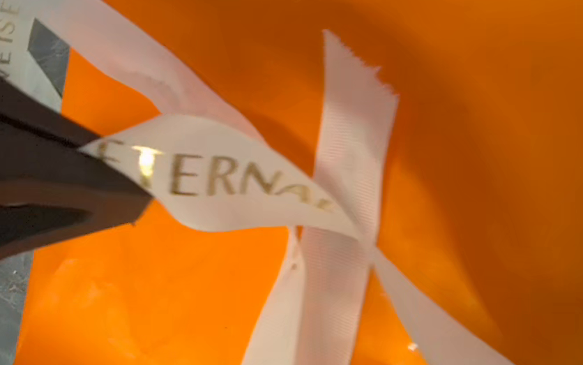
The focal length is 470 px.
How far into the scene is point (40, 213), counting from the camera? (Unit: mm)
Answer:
110
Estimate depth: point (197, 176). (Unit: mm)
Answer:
106
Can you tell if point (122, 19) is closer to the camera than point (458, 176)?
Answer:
No.
